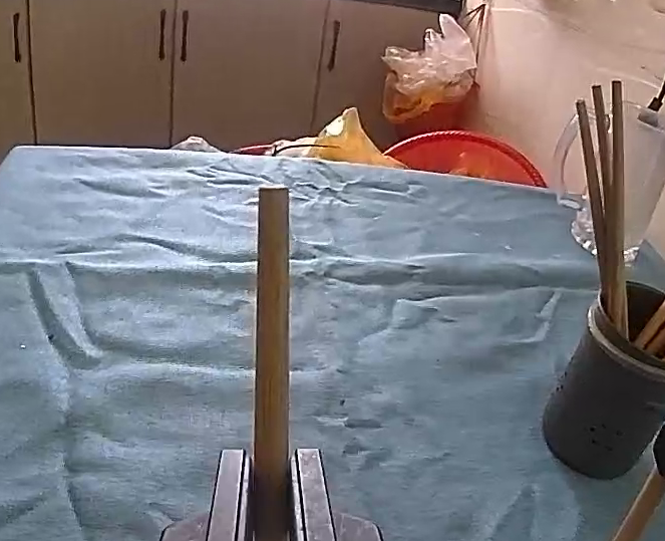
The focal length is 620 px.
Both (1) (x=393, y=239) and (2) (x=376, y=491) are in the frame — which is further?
(1) (x=393, y=239)

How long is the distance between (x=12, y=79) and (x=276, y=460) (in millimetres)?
1581

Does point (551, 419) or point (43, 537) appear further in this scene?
point (551, 419)

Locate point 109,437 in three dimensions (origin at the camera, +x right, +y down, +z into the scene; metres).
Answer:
(-0.122, 0.092, 0.316)

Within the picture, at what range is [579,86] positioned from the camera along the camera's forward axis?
0.976 meters

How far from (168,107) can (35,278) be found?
1181 mm

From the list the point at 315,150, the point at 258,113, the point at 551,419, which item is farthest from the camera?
the point at 258,113

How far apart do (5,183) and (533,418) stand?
1.622ft

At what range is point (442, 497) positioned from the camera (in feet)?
1.070

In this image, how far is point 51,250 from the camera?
0.449 m

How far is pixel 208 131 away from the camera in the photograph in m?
1.556

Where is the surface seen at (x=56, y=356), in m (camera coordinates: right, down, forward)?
(-0.173, 0.053, 0.359)

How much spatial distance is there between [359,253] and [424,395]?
0.534 feet

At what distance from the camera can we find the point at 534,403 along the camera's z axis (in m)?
0.403

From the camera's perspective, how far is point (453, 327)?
0.454 m

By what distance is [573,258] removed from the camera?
0.585m

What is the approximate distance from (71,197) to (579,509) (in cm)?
47.5

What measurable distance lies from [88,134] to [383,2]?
0.826 m

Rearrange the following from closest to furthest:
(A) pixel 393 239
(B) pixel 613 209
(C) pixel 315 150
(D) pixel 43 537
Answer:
(D) pixel 43 537 < (B) pixel 613 209 < (A) pixel 393 239 < (C) pixel 315 150

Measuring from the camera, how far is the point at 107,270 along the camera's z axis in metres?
0.436

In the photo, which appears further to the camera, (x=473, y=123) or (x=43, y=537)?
(x=473, y=123)

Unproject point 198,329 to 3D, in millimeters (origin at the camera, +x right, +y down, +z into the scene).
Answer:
(-90, 39, 405)

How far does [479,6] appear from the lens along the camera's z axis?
1327 mm
